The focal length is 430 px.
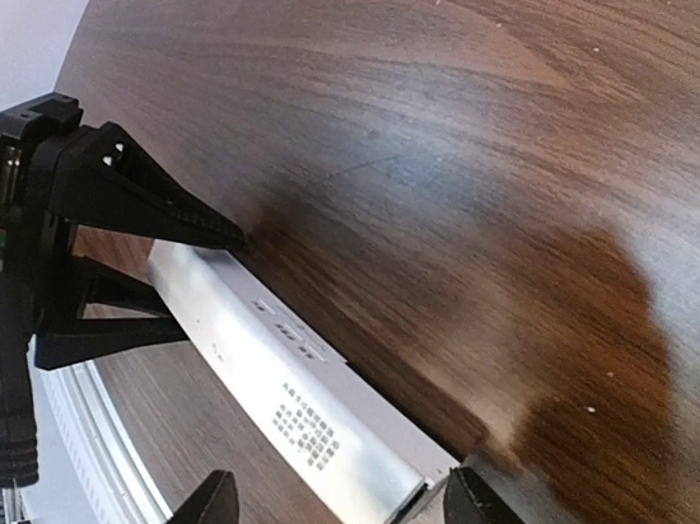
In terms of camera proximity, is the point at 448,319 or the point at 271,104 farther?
the point at 271,104

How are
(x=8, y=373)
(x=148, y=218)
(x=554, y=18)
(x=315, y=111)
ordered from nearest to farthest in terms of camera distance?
(x=8, y=373) → (x=554, y=18) → (x=148, y=218) → (x=315, y=111)

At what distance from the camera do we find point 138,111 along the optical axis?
268 mm

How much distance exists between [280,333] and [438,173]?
72mm

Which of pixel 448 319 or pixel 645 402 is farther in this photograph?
pixel 448 319

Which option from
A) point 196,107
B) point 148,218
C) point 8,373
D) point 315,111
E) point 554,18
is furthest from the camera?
point 196,107

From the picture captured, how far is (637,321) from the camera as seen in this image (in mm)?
93

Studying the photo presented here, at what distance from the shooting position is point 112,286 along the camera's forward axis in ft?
0.590

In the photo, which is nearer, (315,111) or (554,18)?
(554,18)

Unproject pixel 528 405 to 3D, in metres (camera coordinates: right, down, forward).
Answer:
(0.049, 0.039, 0.108)

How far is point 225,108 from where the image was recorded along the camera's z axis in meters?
0.200

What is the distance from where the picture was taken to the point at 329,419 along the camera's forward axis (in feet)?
0.384

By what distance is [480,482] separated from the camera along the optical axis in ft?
0.267

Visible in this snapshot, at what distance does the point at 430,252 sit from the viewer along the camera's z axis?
130mm

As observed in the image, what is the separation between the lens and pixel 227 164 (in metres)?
0.194

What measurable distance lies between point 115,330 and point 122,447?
15.0 cm

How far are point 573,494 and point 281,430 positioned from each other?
0.088 meters

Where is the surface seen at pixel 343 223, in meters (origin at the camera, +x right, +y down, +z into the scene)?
(-0.002, -0.014, 0.151)

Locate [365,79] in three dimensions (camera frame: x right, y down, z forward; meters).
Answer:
(0.006, -0.067, 0.149)

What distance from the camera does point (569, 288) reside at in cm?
10.5

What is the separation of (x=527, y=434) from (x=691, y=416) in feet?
0.152

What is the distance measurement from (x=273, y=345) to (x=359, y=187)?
0.061m

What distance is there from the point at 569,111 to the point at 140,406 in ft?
0.864
